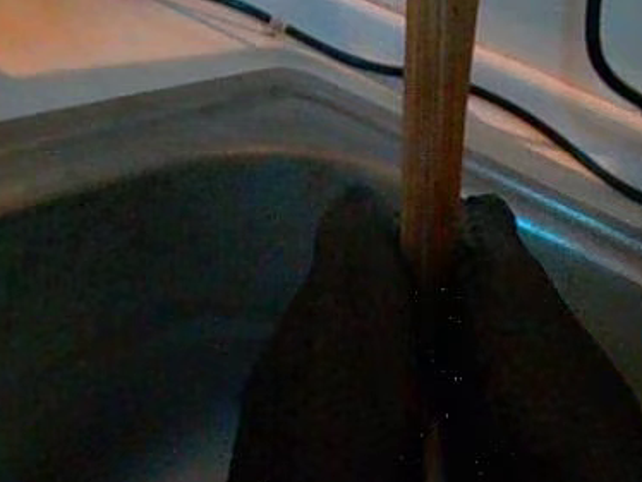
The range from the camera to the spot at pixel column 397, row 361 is 6 cm.
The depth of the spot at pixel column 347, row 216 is 9 cm.
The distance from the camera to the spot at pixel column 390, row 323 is 7 cm.
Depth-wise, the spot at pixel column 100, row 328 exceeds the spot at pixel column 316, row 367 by 18 cm.
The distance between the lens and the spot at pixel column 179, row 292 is 27 cm.
